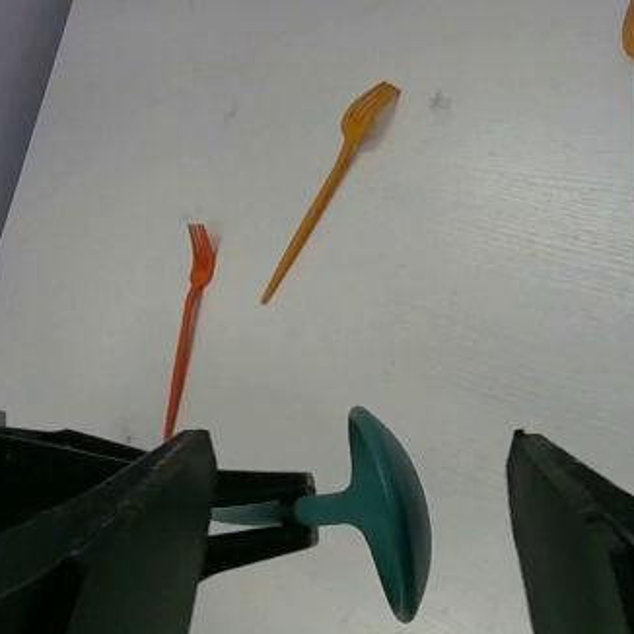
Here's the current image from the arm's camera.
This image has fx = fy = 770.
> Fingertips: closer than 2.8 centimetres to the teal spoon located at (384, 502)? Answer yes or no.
yes
